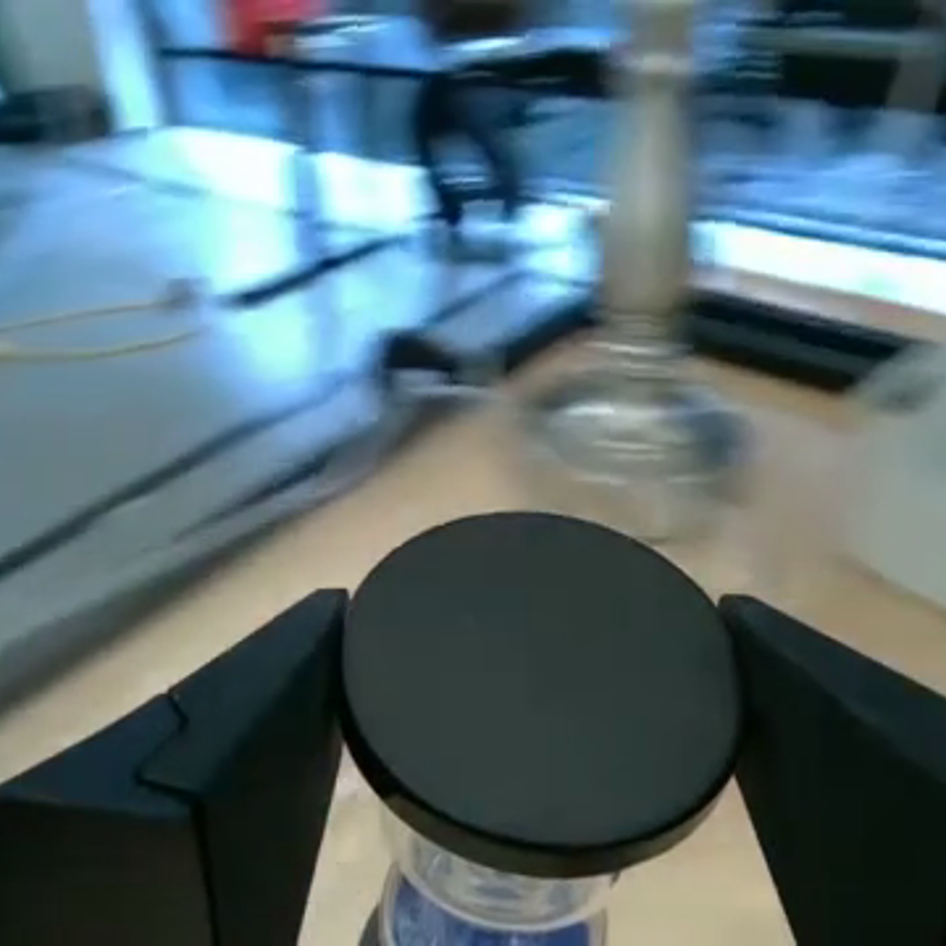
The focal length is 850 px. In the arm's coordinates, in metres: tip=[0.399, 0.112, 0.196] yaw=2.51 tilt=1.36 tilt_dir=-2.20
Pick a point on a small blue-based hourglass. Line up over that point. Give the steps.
Small blue-based hourglass: pixel (537, 697)
Going straight down, the gripper lands at: (527, 629)
Gap right in the image ≈ -0.001 m
Gap up in the image ≈ -0.018 m
Image right, in the arm's axes = (cos(yaw), sin(yaw)) = (cos(2.51), sin(2.51)) = (-0.807, 0.590)
Image up, in the arm's axes = (-sin(yaw), cos(yaw)) = (-0.590, -0.807)
Move = gap right × image right + gap up × image up = -0.001 × (-0.807, 0.590) + (-0.018) × (-0.590, -0.807) = (0.011, 0.014) m
Target = tip + move = (0.399, 0.112) + (0.011, 0.014) = (0.410, 0.126) m
Distance to move = √(0.011² + 0.014²) = 0.018 m
Already lined up (within 0.02 m)? 0.018 < 0.02, so yes
